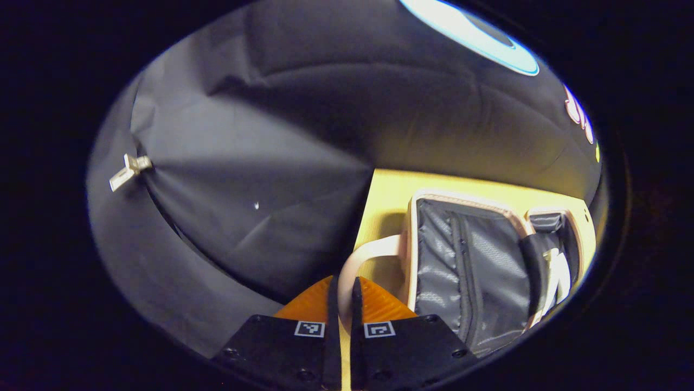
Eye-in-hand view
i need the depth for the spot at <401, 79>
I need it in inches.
7.1 inches
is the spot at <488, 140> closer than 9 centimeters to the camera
nope
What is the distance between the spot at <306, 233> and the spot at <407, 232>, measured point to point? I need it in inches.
11.6 inches
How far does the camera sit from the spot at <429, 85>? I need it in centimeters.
17.7 centimeters
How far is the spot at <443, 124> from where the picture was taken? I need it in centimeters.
24.0 centimeters
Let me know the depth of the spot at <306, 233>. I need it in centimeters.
42.5 centimeters
